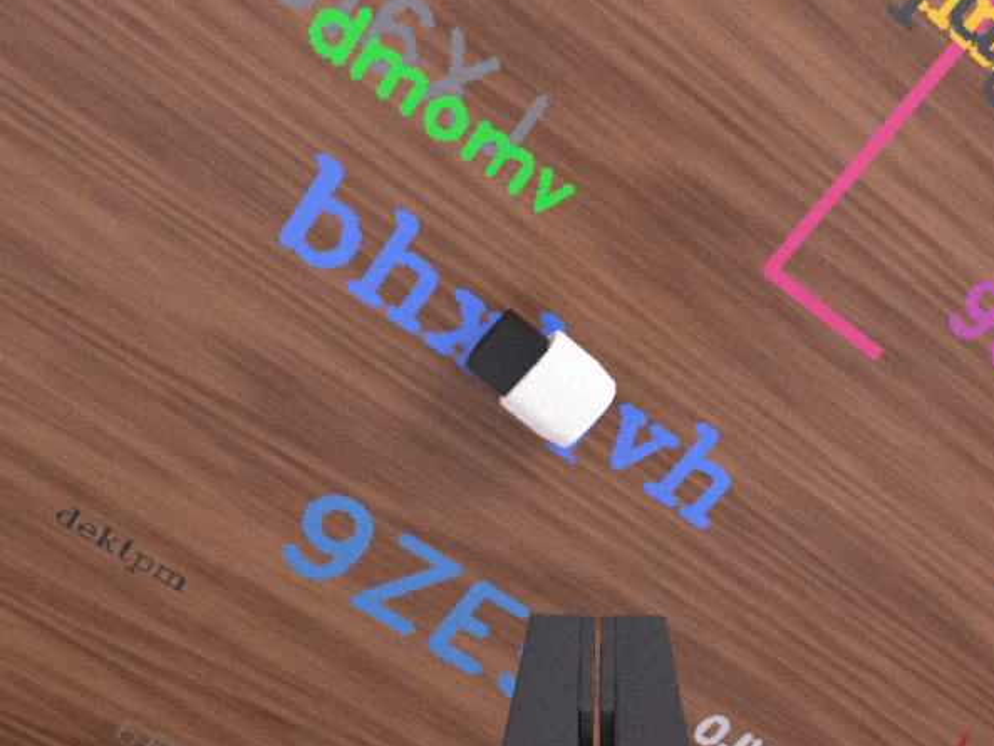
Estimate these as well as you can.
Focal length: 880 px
Quick one: is point [957, 745] leftward of the tool tip?
Answer: No
Gripper-to-point [694, 145] alignment offset, please. Give it in inches.
Answer: right 1, up 3
How long is a straight line from the fingertips to point [24, 580]? Give it in inches. Just the number.
Answer: 6
left or right to line up w/ the plug?
Answer: left
For the hand to aim right at the plug, up or down according to its camera?
Answer: up
